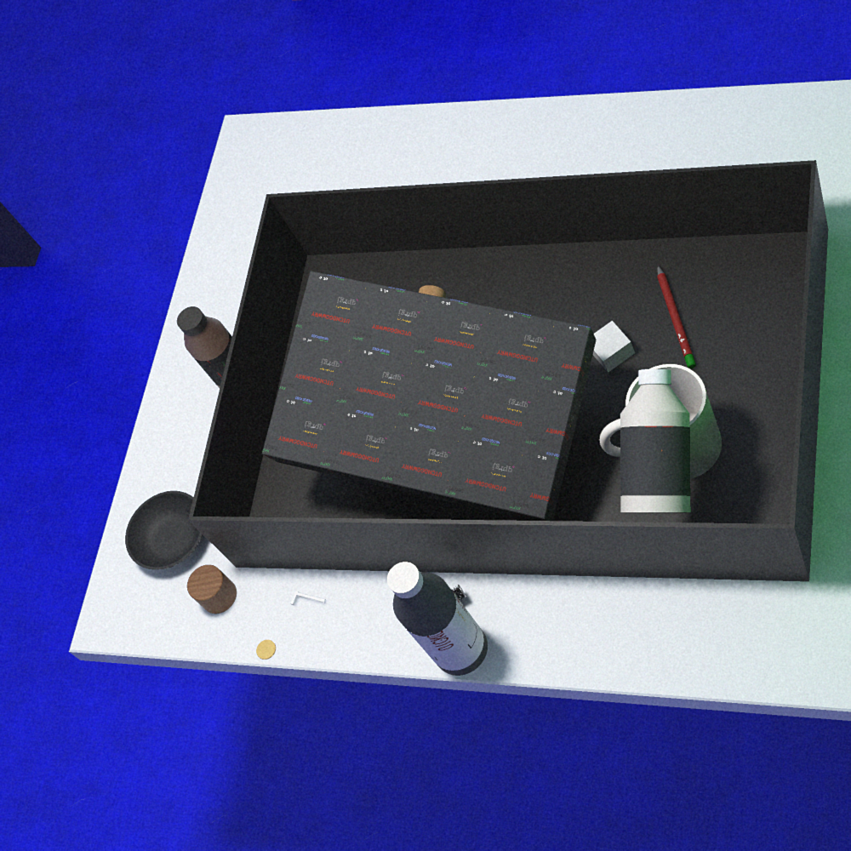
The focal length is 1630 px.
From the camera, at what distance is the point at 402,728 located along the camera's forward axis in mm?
2253

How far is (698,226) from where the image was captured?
173.8 centimetres

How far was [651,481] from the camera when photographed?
147.9 centimetres

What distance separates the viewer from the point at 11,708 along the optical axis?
97.09 inches

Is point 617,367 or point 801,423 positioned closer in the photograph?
point 801,423

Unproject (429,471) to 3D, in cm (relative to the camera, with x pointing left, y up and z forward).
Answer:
(-0.4, -4.5, 159.7)

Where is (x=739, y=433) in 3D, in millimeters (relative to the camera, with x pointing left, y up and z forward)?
(-313, -8, 1628)

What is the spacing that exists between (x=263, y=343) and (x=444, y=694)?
684 mm

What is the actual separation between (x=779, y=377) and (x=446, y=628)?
1.420 ft

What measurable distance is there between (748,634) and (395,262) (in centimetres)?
61.1

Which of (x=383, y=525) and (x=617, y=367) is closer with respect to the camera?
(x=383, y=525)

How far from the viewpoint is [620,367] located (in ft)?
5.601

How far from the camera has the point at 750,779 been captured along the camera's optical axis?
2.071 meters

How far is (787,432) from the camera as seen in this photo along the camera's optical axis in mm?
1612

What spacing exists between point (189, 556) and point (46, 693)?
80.6 cm

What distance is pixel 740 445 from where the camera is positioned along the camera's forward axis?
1621 mm
